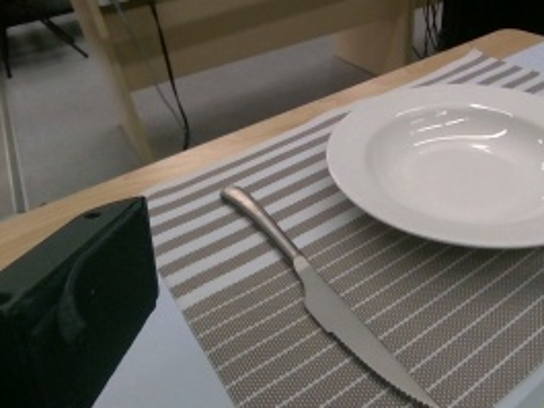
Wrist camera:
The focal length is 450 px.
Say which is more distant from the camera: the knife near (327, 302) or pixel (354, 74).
pixel (354, 74)

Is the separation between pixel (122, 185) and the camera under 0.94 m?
Yes

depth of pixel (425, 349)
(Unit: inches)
9.1

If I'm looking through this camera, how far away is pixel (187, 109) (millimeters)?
2170

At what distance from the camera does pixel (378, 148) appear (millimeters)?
351

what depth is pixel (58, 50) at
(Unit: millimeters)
3134

